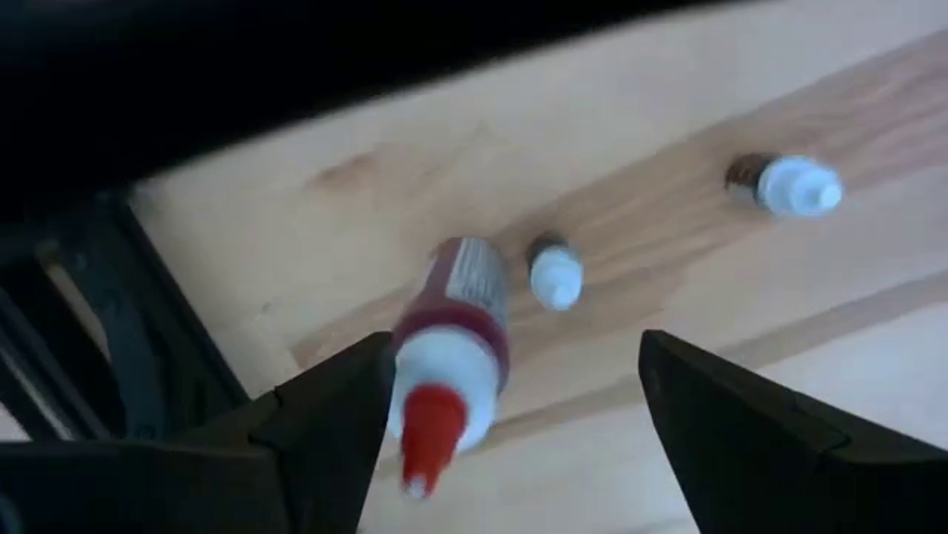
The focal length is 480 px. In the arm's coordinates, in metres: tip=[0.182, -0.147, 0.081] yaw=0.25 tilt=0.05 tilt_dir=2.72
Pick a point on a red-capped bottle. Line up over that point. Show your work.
Red-capped bottle: pixel (449, 343)
Where the gripper would land: (511, 245)
Gap right in the image: about -0.017 m
Gap up in the image: about -0.003 m
Image right, in the arm's axes = (cos(yaw), sin(yaw)) = (cos(0.25), sin(0.25)) = (0.969, 0.247)
Image up, in the arm's axes = (-sin(yaw), cos(yaw)) = (-0.247, 0.969)
Move = gap right * image right + gap up * image up = -0.017 * (0.969, 0.247) + (-0.003) * (-0.247, 0.969) = (-0.016, -0.007) m
New position = tip + move = (0.182, -0.147) + (-0.016, -0.007) = (0.166, -0.154) m
Length of the move = sqrt((-0.016)^2 + (-0.007)^2) = 0.017 m
Lined up before moving (within 0.02 m)? 0.017 < 0.02, so yes
